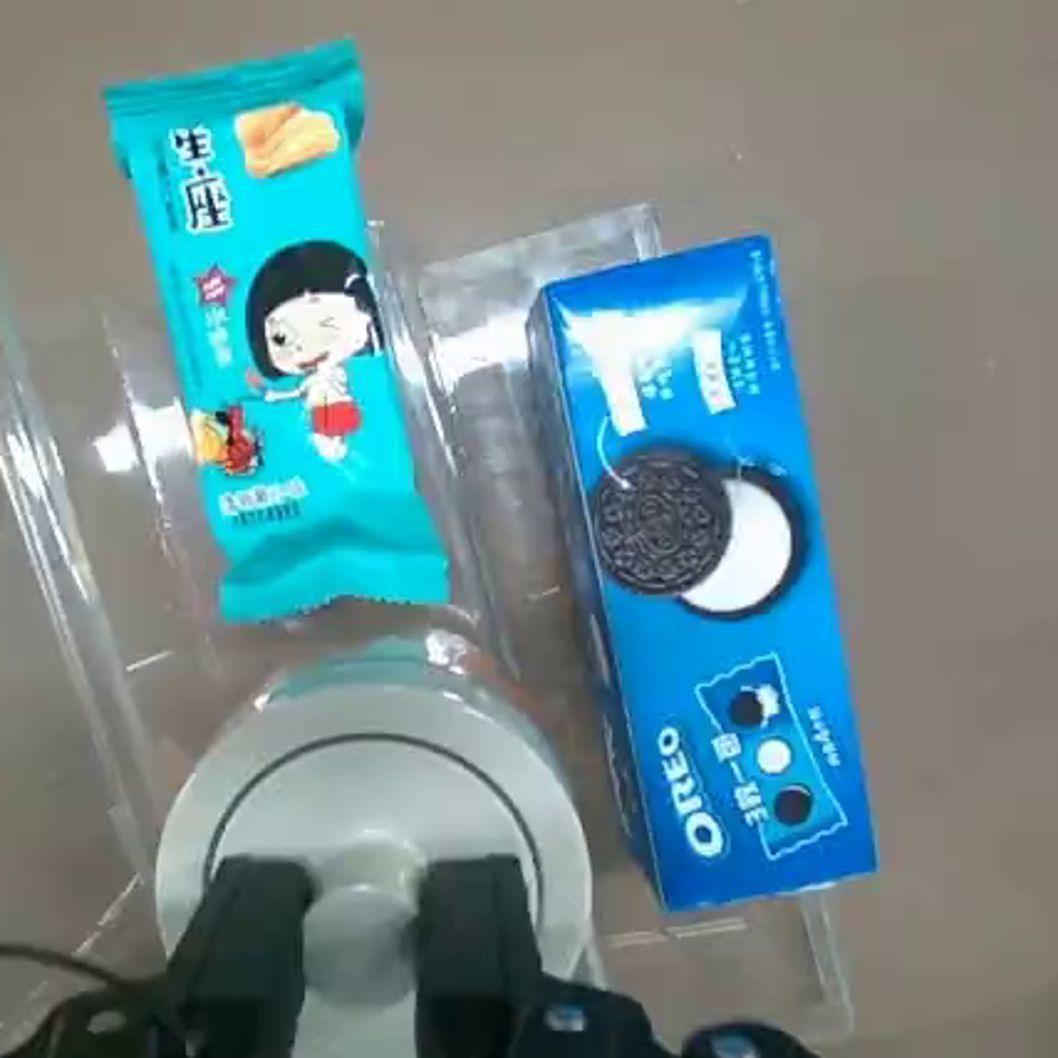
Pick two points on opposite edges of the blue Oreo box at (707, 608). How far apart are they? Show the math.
Physical span ≈ 17.3 cm
Edge pixels: (641, 263), (762, 894)
Span in pixels = √((762 − 641)² + (894 − 263)²) = 642 px
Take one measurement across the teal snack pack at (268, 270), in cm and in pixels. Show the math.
Physical span ≈ 11.8 cm
Edge pixels: (229, 69), (333, 599)
Span in pixels = √((333 − 229)² + (599 − 69)²) = 540 px
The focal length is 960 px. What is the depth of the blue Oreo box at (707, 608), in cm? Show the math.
Distance from the camera = focal length × physical span ÷ span in pixels = 960 × 17.3 ÷ 642 = 25.9 cm
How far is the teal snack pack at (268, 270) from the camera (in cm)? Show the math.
Distance from the camera = focal length × physical span ÷ span in pixels = 960 × 11.8 ÷ 540 = 21.0 cm
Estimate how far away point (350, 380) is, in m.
0.207
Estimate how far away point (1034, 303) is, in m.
0.331
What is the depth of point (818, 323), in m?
0.330
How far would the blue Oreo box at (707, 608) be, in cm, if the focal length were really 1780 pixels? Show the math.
Distance from the camera = focal length × physical span ÷ span in pixels = 1780 × 17.3 ÷ 642 = 48.0 cm
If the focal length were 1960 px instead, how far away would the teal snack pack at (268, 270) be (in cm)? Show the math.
Distance from the camera = focal length × physical span ÷ span in pixels = 1960 × 11.8 ÷ 540 = 42.8 cm
